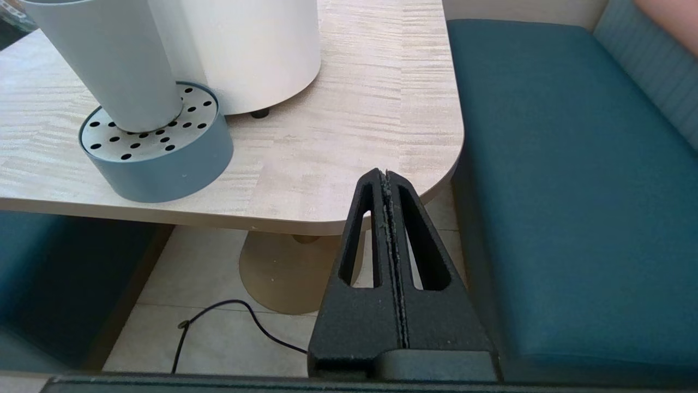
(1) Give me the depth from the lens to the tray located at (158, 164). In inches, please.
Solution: The tray located at (158, 164) sits about 11.0 in away.
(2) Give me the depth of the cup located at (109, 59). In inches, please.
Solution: The cup located at (109, 59) sits about 9.8 in away.
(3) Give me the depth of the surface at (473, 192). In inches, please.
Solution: The surface at (473, 192) sits about 30.4 in away.
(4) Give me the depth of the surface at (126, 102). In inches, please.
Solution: The surface at (126, 102) sits about 10.9 in away.
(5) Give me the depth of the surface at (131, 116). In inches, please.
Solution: The surface at (131, 116) sits about 11.3 in away.
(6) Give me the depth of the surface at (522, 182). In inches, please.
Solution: The surface at (522, 182) sits about 27.8 in away.
